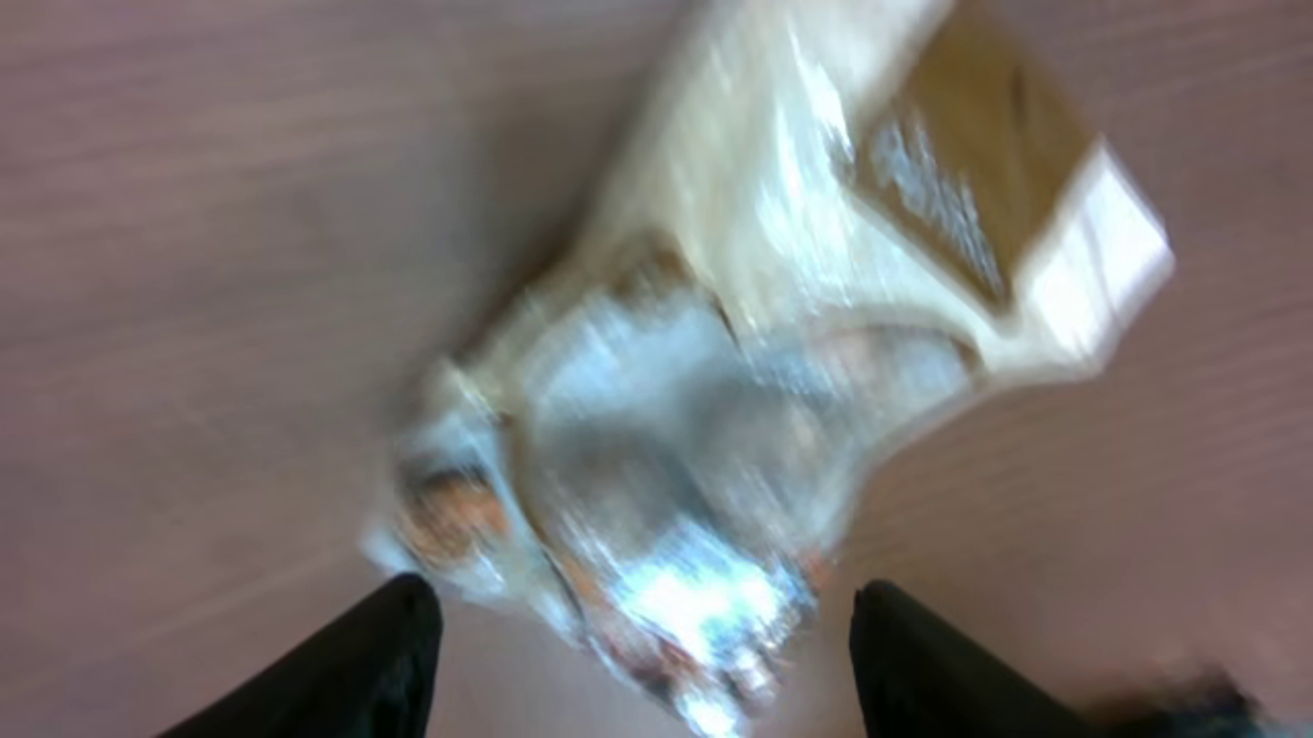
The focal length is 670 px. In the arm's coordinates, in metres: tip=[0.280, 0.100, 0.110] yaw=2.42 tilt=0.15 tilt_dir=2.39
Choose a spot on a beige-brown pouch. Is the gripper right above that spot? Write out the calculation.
Beige-brown pouch: pixel (868, 253)
Spot straight below the gripper: (594, 319)
Error right in the picture ≈ 0.072 m
Error up in the picture ≈ 0.024 m
Picture right, in the arm's axes = (cos(yaw), sin(yaw)) = (cos(2.42), sin(2.42)) = (-0.751, 0.661)
Picture up, in the arm's axes = (-sin(yaw), cos(yaw)) = (-0.661, -0.751)
Move = error right · picture right + error up · picture up = 0.072 · (-0.751, 0.661) + 0.024 · (-0.661, -0.751) = (-0.070, 0.030) m
Target = tip + move = (0.280, 0.100) + (-0.070, 0.030) = (0.210, 0.130) m
Distance to move = √((-0.070)² + 0.030²) = 0.076 m
Lined up (within 0.02 m)? 0.076 ≥ 0.02, so no
